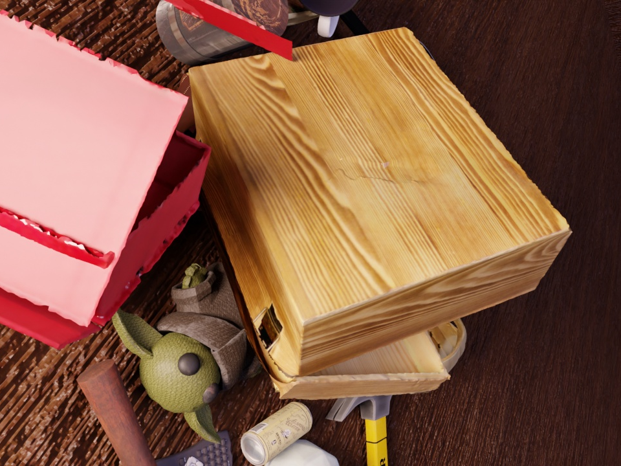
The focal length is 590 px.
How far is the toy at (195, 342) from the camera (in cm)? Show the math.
Edge pixels: (192, 264), (218, 443)
Real span ≈ 17.0 cm
Span in the image = √((218 - 192)² + (443 - 264)²) = 181 px
Depth = focal length × real span / span in the image = 590 × 17.0 / 181 = 55.4 cm
